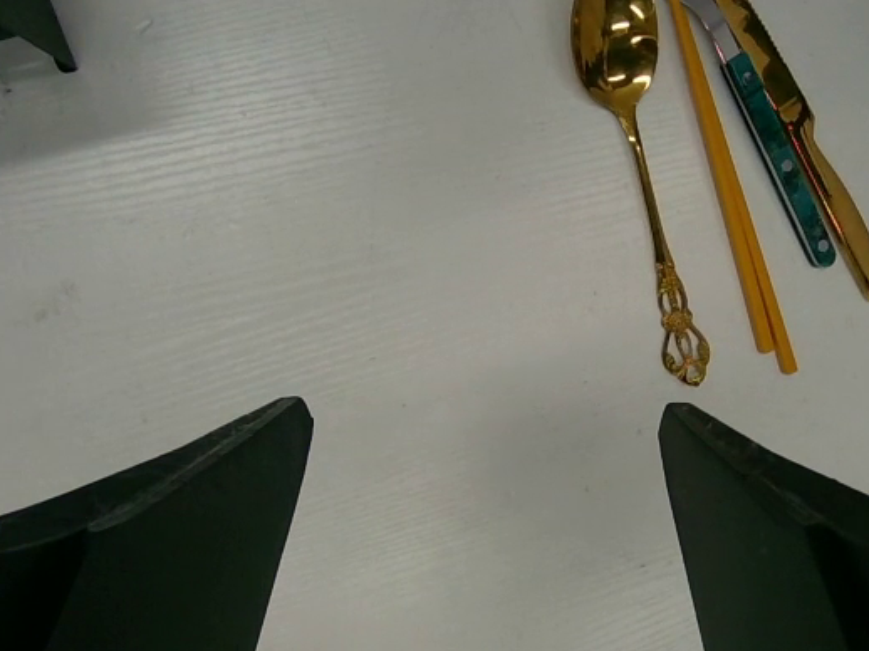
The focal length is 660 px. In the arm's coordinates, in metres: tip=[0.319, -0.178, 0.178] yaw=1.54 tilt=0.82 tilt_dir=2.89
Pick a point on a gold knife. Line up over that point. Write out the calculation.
Gold knife: pixel (844, 218)
Going straight down, the gripper lands at: (419, 345)
Error right in the picture: about 0.216 m
Error up in the picture: about 0.062 m
Picture right, in the arm's axes = (cos(yaw), sin(yaw)) = (cos(1.54), sin(1.54)) = (0.031, 1.000)
Picture up, in the arm's axes = (-sin(yaw), cos(yaw)) = (-1.000, 0.031)
Move = error right * picture right + error up * picture up = 0.216 * (0.031, 1.000) + 0.062 * (-1.000, 0.031) = (-0.055, 0.218) m
Goal = tip + move = (0.319, -0.178) + (-0.055, 0.218) = (0.264, 0.040) m
Distance to move = sqrt((-0.055)^2 + 0.218^2) = 0.225 m
Lined up to begin with (within 0.02 m)? 0.225 >= 0.02, so no
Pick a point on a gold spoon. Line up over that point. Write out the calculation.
Gold spoon: pixel (613, 19)
Going straight down, the gripper lands at: (419, 345)
Error right in the picture: about 0.079 m
Error up in the picture: about 0.139 m
Picture right, in the arm's axes = (cos(yaw), sin(yaw)) = (cos(1.54), sin(1.54)) = (0.031, 1.000)
Picture up, in the arm's axes = (-sin(yaw), cos(yaw)) = (-1.000, 0.031)
Move = error right * picture right + error up * picture up = 0.079 * (0.031, 1.000) + 0.139 * (-1.000, 0.031) = (-0.137, 0.083) m
Goal = tip + move = (0.319, -0.178) + (-0.137, 0.083) = (0.182, -0.095) m
Distance to move = sqrt((-0.137)^2 + 0.083^2) = 0.160 m
Lined up to begin with (within 0.02 m)? 0.160 >= 0.02, so no
